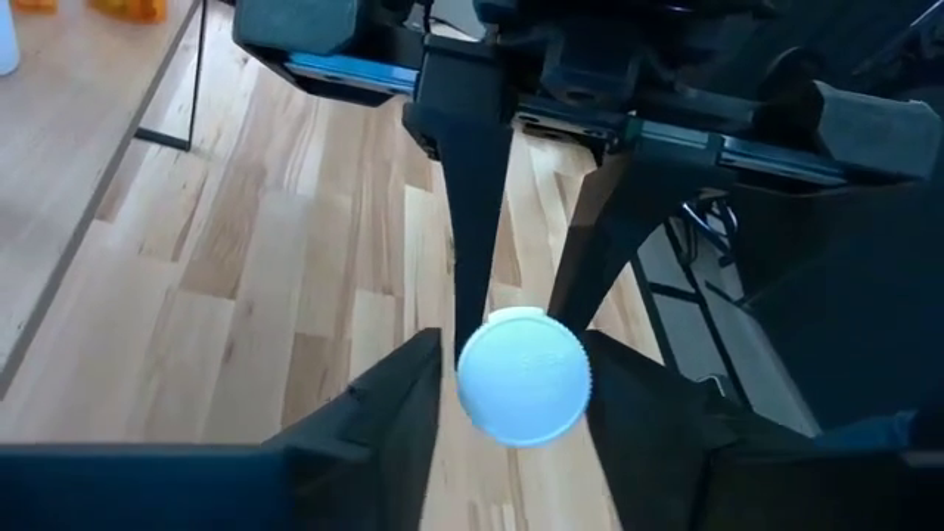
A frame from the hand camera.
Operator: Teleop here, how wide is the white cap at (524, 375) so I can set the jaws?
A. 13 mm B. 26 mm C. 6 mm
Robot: B.
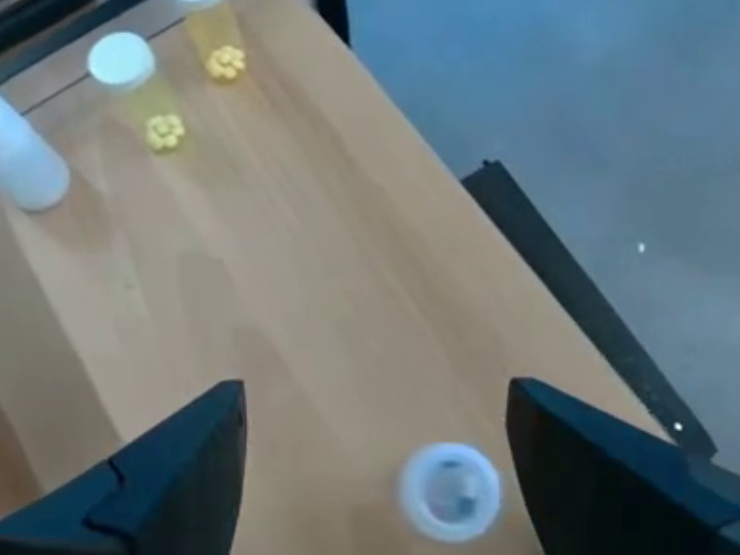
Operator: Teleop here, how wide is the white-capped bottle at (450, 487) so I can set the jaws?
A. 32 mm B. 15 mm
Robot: A.
